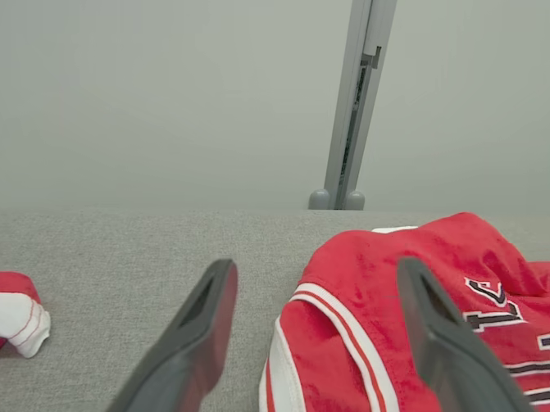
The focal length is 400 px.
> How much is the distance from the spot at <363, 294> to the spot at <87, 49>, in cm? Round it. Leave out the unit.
57
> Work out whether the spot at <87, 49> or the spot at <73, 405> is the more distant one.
spot at <87, 49>
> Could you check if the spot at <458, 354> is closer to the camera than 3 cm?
no
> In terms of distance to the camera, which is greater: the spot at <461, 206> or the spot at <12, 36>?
spot at <461, 206>
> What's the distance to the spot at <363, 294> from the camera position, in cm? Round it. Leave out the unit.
24
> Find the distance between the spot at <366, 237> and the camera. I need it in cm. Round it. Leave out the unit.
29
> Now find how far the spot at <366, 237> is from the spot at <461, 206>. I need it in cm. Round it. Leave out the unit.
62
